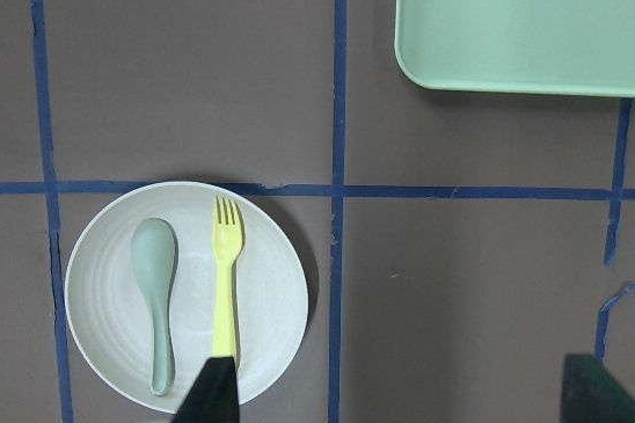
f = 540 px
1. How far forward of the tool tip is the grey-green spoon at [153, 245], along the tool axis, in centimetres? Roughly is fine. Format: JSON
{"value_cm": 29}
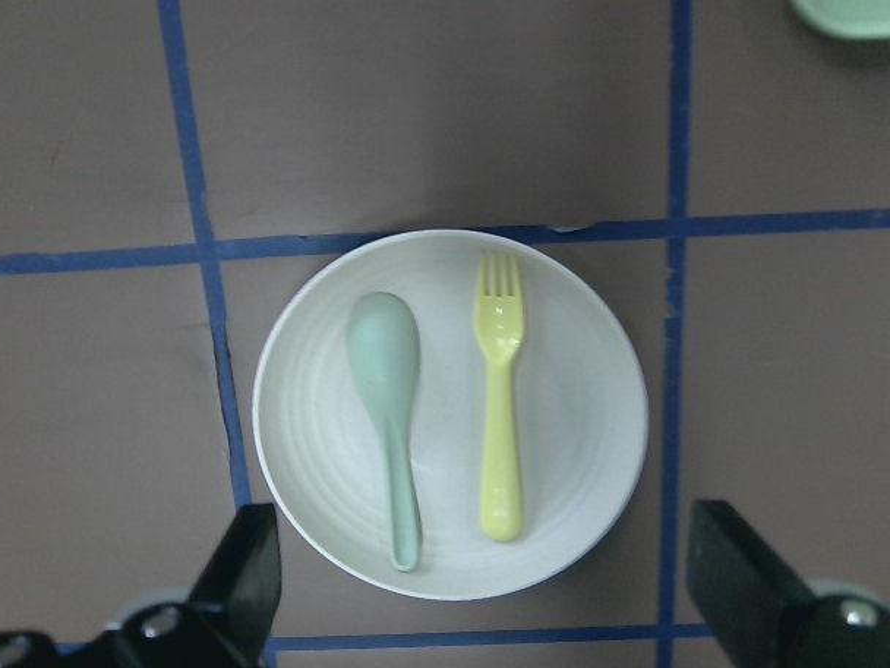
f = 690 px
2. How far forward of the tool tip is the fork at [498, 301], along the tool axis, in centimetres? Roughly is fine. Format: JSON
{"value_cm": 20}
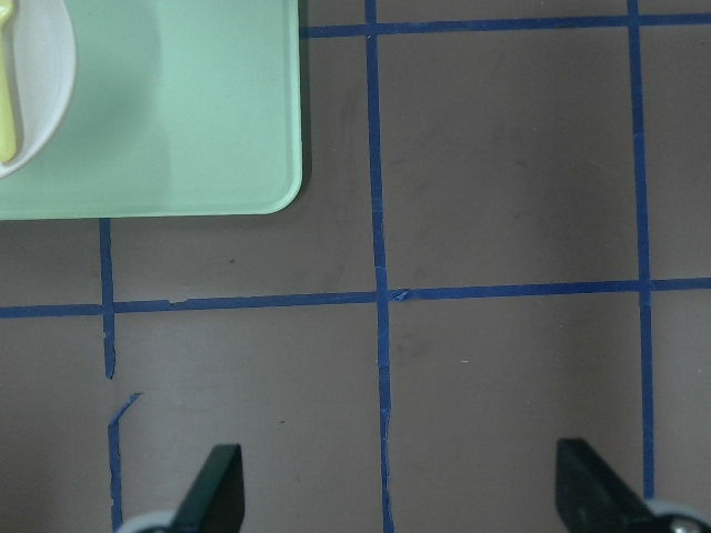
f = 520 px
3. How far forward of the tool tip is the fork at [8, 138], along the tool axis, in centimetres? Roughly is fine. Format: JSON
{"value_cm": 24}
